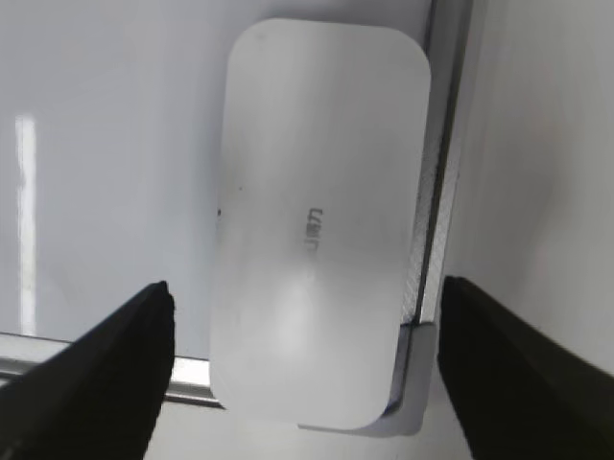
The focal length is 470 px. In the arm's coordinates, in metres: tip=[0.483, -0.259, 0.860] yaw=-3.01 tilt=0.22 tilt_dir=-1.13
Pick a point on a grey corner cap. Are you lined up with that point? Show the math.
Grey corner cap: at (417, 383)
Spot straight below the gripper: (309, 265)
Gap right in the image ≈ 0.041 m
Gap up in the image ≈ -0.052 m
Image right, in the arm's axes = (cos(yaw), sin(yaw)) = (cos(-3.01), sin(-3.01)) = (-0.991, -0.131)
Image up, in the arm's axes = (-sin(yaw), cos(yaw)) = (0.131, -0.991)
Move = gap right × image right + gap up × image up = 0.041 × (-0.991, -0.131) + (-0.052) × (0.131, -0.991) = (-0.047, 0.046) m
New position = tip + move = (0.483, -0.259) + (-0.047, 0.046) = (0.436, -0.213) m
Distance to move = √((-0.047)² + 0.046²) = 0.066 m
Lined up (within 0.02 m)? 0.066 ≥ 0.02, so no
